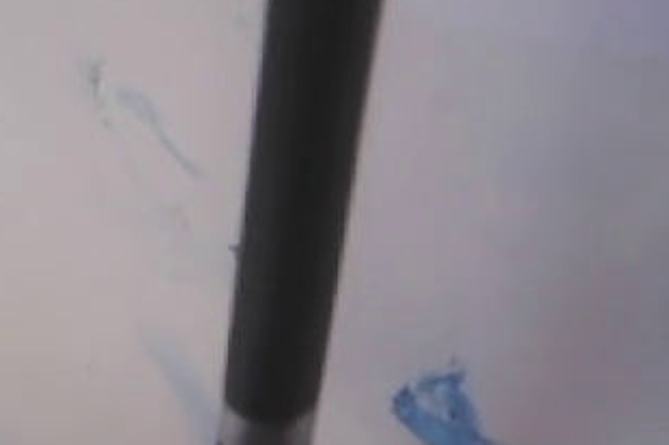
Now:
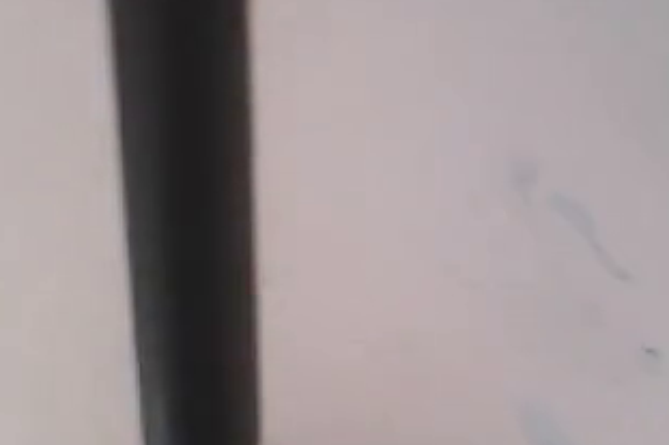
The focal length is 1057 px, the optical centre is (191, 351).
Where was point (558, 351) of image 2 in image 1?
[154, 265]
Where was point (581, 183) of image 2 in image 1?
[124, 71]
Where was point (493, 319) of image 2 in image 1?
[94, 241]
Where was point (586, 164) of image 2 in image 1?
[122, 48]
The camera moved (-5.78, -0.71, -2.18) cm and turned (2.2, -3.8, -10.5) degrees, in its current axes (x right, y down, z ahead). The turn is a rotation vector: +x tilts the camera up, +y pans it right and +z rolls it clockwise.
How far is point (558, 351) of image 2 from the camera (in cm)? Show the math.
Match in image 1: (154, 265)
Lens distortion: small
Without the rotation = (154, 265) rotated by (-2.2, 3.8, 10.5) degrees = (236, 307)
Shift in x = 236 - 558 = -322 px
Pixels from centre = 236 - 191 = 45 px
Depth = (focal length × move right - pixels from centre × move ahead) / shift = (1057 × (-5.78) - 45 × (-2.18)) / (-322) = (-6109.46 - (-98.1)) / (-322) = -6011.36 / (-322) = 18.7 cm
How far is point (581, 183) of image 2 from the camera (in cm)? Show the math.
Match in image 1: (124, 71)
Lens distortion: small
Without the rotation = (124, 71) rotated by (-2.2, 3.8, 10.5) degrees = (242, 113)
Shift in x = 242 - 581 = -339 px
Pixels from centre = 242 - 191 = 51 px
Depth = (focal length × move right - pixels from centre × move ahead) / shift = (1057 × (-5.78) - 51 × (-2.18)) / (-339) = (-6109.46 - (-111.18)) / (-339) = -5998.28 / (-339) = 17.7 cm
